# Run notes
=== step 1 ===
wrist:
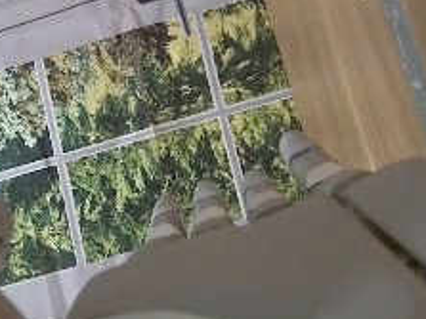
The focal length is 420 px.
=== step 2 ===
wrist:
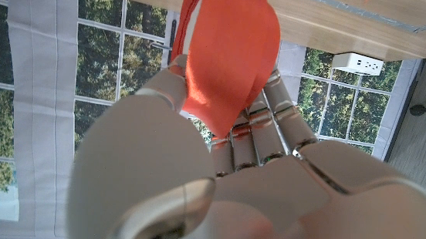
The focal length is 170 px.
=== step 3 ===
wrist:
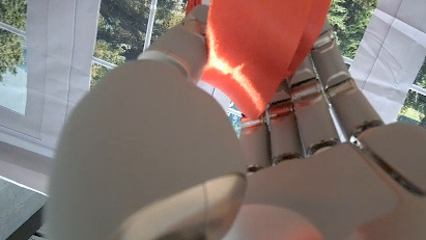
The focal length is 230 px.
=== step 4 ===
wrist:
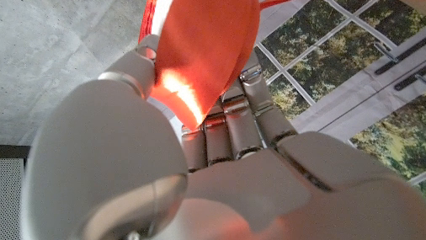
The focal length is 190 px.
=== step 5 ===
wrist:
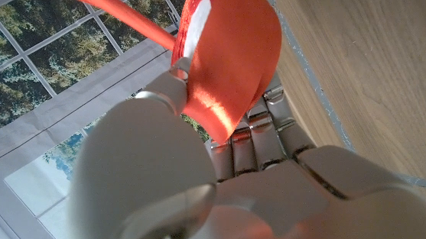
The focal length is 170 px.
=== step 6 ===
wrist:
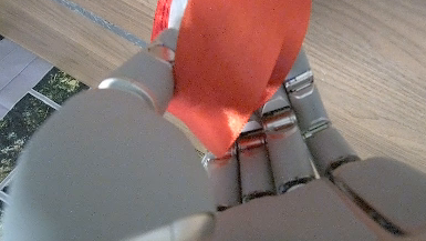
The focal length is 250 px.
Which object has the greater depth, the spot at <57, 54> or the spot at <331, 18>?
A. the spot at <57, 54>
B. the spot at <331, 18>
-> A.
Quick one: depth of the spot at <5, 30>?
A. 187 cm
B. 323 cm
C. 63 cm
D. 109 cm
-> C.
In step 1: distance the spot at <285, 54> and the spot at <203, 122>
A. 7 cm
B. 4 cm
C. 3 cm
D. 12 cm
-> D.
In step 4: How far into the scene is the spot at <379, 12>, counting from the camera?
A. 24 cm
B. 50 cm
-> B.
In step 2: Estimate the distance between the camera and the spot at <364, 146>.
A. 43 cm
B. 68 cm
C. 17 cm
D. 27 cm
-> B.
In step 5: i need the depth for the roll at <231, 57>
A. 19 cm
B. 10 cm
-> B.
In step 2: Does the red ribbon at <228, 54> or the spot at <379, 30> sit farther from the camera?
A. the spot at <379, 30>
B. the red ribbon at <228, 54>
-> A.
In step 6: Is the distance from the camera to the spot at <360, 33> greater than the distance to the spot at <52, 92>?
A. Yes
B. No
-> B.
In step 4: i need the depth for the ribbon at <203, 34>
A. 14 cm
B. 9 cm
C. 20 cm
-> B.
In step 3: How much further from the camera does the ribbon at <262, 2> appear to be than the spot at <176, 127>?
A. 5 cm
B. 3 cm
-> B.
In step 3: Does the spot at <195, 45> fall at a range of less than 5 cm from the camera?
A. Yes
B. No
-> B.
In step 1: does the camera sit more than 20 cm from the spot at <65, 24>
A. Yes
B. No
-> A.
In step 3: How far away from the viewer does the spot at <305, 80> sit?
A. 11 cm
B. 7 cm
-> A.
